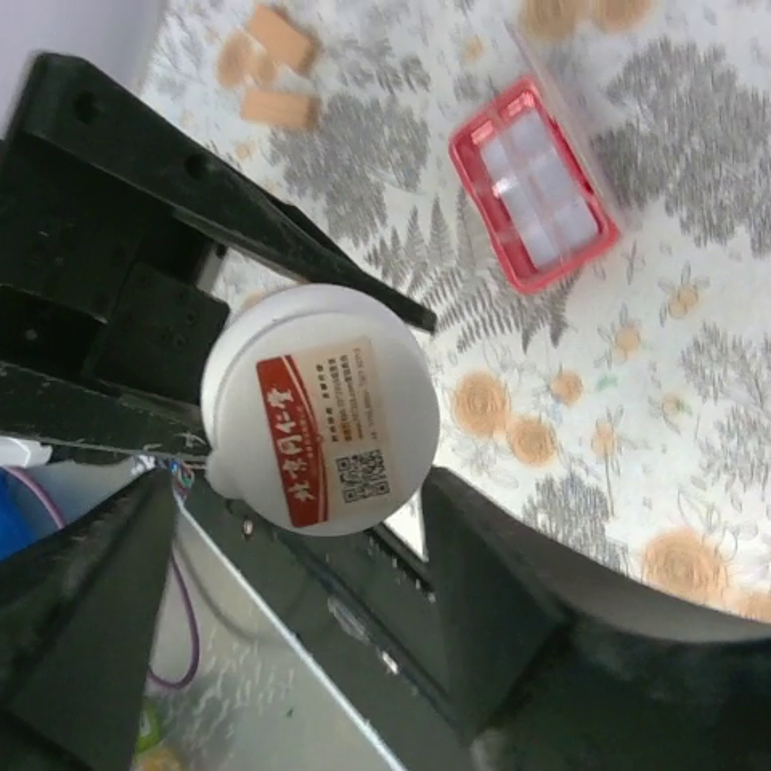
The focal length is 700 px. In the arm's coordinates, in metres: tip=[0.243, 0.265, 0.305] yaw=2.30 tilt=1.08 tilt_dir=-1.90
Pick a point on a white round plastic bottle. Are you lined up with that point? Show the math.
White round plastic bottle: at (320, 410)
Going straight down, the gripper lands at: (682, 427)
Error right in the image ≈ 0.022 m (as if seen from straight overhead; perspective puts the point's pixel left of the landing spot)
Error up in the image ≈ 0.016 m
Image right, in the arm's axes = (cos(yaw), sin(yaw)) = (cos(2.30), sin(2.30)) = (-0.666, 0.746)
Image up, in the arm's axes = (-sin(yaw), cos(yaw)) = (-0.746, -0.666)
Move = error right · image right + error up · image up = 0.022 · (-0.666, 0.746) + 0.016 · (-0.746, -0.666) = (-0.027, 0.006) m
New position = tip + move = (0.243, 0.265) + (-0.027, 0.006) = (0.216, 0.271) m
Distance to move = √((-0.027)² + 0.006²) = 0.028 m
Lined up (within 0.02 m)? 0.028 ≥ 0.02, so no
